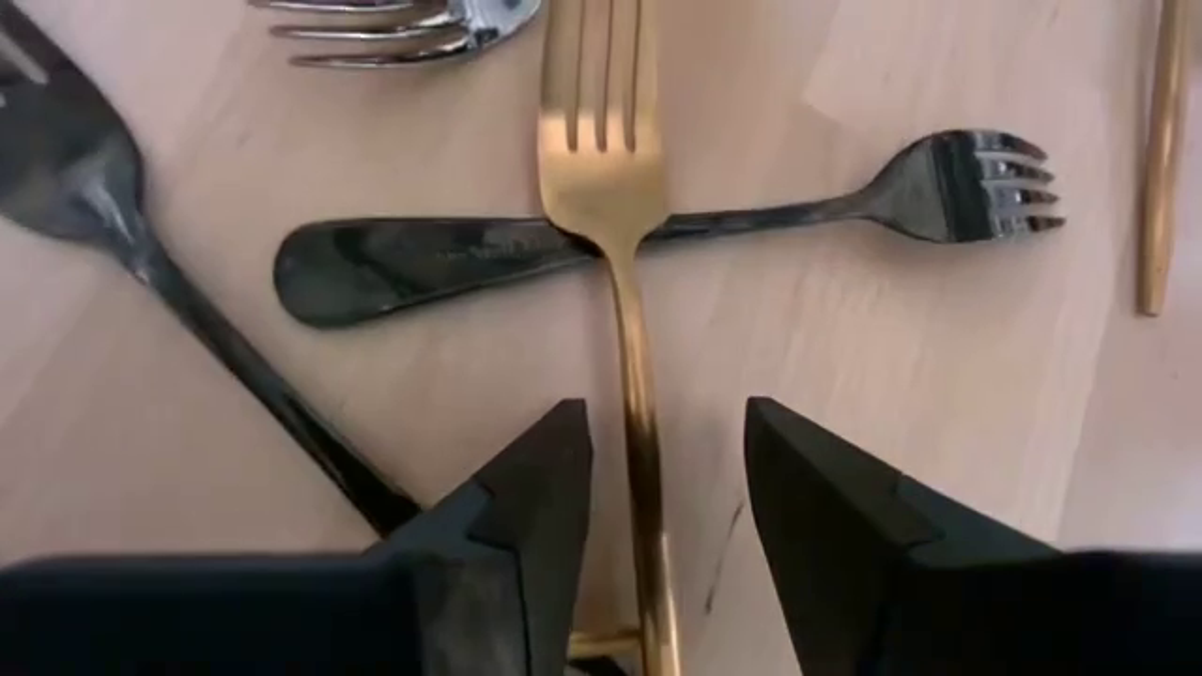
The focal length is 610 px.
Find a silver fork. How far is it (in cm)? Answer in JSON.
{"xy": [406, 30], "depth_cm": 11.2}
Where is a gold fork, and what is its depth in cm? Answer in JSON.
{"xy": [603, 184], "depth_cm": 11.4}
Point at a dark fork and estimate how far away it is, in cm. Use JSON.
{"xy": [958, 194], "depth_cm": 12.6}
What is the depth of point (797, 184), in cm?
13.0
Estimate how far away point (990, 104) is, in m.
0.15
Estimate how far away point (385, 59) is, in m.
0.11
